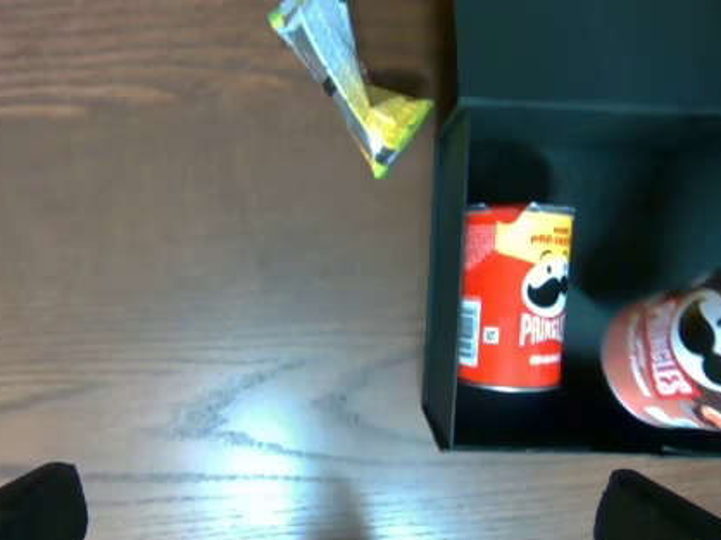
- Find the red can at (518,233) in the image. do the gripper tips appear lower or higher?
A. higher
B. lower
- B
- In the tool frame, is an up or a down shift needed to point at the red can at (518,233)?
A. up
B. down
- B
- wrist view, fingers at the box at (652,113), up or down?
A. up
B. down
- A
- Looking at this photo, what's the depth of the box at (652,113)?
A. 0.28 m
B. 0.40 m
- A
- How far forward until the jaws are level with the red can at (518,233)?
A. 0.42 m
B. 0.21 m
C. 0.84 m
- B
